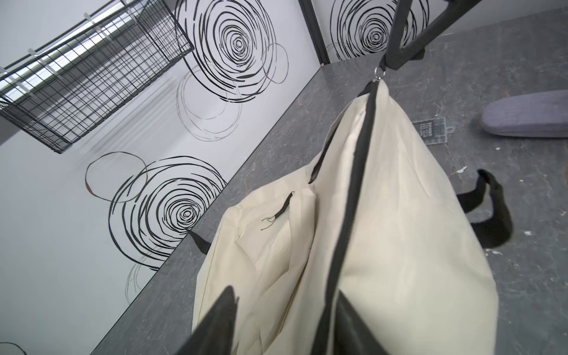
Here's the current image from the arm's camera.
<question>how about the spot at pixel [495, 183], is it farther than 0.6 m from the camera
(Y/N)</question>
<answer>N</answer>
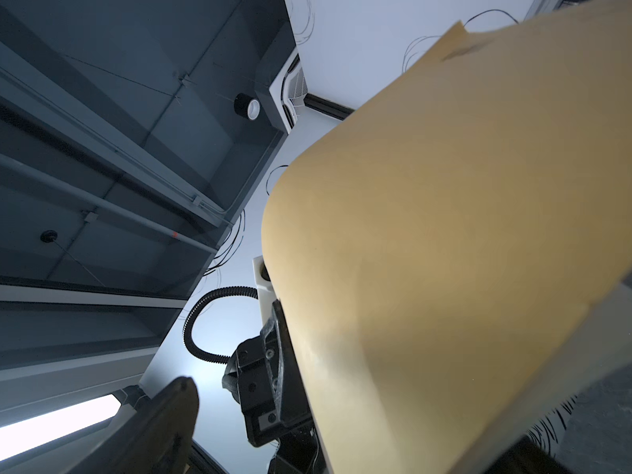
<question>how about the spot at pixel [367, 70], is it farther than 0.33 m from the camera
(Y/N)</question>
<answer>Y</answer>
